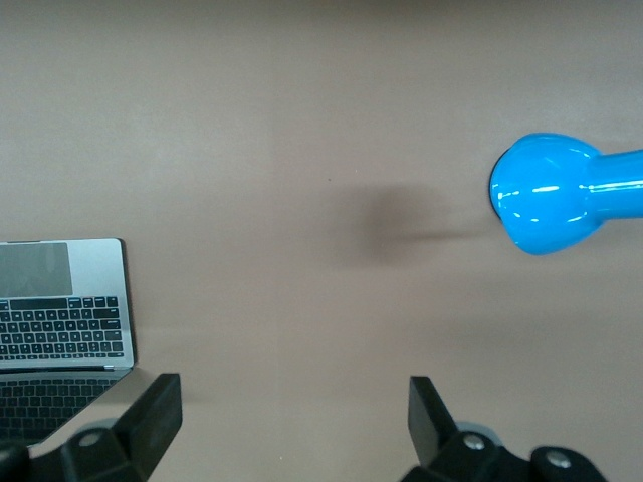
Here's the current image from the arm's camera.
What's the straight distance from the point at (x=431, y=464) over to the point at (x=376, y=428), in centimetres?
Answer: about 59.9 cm
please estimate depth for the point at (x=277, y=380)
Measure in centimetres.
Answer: about 62.9 cm
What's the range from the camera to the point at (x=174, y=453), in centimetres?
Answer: about 64.9 cm
